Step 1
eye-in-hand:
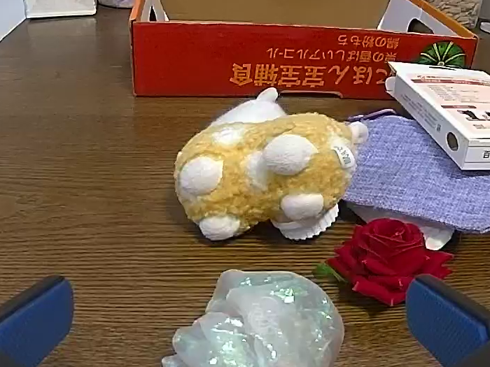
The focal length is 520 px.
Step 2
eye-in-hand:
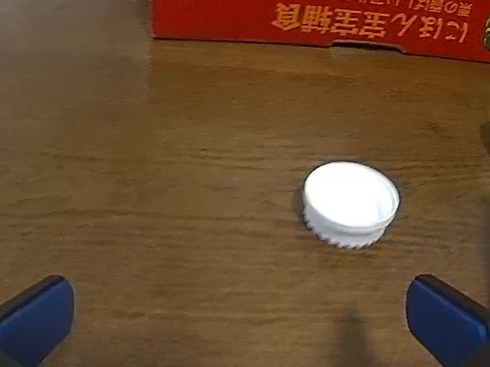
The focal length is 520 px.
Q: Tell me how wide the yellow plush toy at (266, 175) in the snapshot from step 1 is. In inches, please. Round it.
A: 3 in
